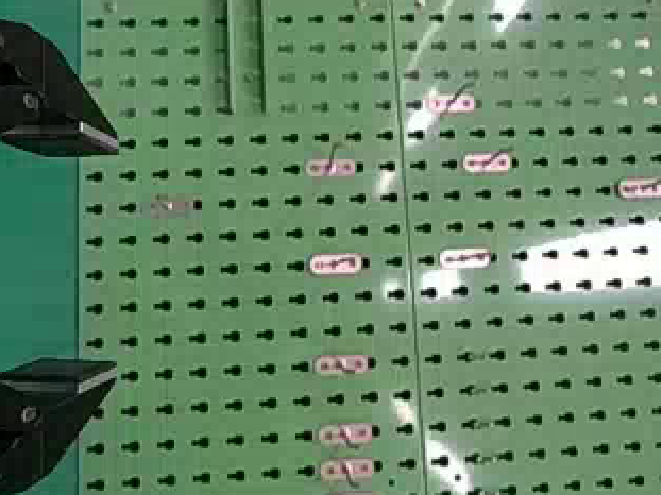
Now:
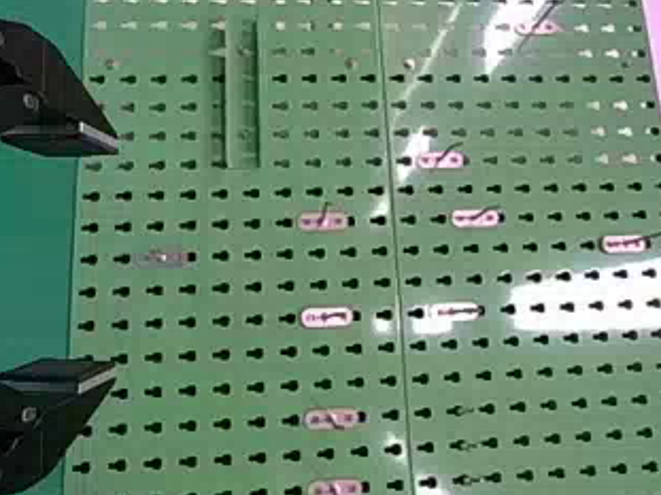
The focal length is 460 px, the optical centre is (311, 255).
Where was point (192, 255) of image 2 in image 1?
[198, 204]
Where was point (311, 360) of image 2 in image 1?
[320, 307]
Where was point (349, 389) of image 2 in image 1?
[359, 336]
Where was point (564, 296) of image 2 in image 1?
[578, 242]
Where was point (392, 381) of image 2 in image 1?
[402, 328]
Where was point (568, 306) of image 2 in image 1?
[582, 253]
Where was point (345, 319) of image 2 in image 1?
[354, 266]
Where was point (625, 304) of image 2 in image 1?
[641, 251]
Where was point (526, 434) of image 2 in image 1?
[536, 379]
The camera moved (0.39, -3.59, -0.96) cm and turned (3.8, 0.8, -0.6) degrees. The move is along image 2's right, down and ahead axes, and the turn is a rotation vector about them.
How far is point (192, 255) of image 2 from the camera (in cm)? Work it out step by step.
Same point in image 1: (198, 204)
Lens distortion: small
Corrected for the turn = (198, 204) rotated by (-3.8, -0.8, 0.6) degrees = (192, 233)
Shift in y = 233 - 255 = -22 px
Pixels from centre = 233 - 255 = -22 px
Depth = (focal length * move down - pixels from centre * move ahead) / shift = (460 * (-3.59) - (-22) * (-0.96)) / (-22) = (-1651.4 - 21.12) / (-22) = -1672.52 / (-22) = 76.0 cm
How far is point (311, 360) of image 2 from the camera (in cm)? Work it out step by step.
Same point in image 1: (320, 307)
Lens distortion: small
Corrected for the turn = (320, 307) rotated by (-3.8, -0.8, 0.6) degrees = (313, 338)
Shift in y = 338 - 360 = -22 px
Pixels from centre = 338 - 255 = 83 px
Depth = (focal length * move down - pixels from centre * move ahead) / shift = (460 * (-3.59) - 83 * (-0.96)) / (-22) = (-1651.4 - (-79.68)) / (-22) = -1571.72 / (-22) = 71.4 cm
